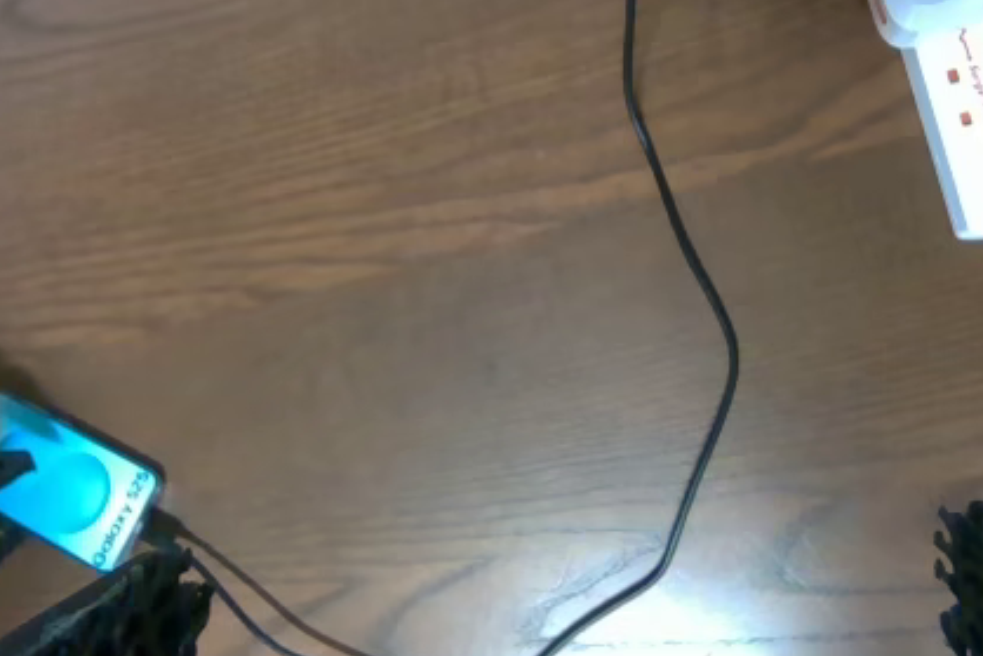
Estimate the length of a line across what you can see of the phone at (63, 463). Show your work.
Real span ≈ 7.9 cm
Edge pixels: (29, 530), (84, 426)
Span in pixels = √((84 − 29)² + (530 − 426)²) = 118 px
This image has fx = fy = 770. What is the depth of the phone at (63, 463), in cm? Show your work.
Distance = focal length × real span / span in pixels = 770 × 7.9 / 118 = 51.6 cm
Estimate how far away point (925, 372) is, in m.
0.397
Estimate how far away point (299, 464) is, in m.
0.477
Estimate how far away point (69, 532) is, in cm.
49.6
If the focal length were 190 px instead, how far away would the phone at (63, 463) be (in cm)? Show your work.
Distance = focal length × real span / span in pixels = 190 × 7.9 / 118 = 12.7 cm
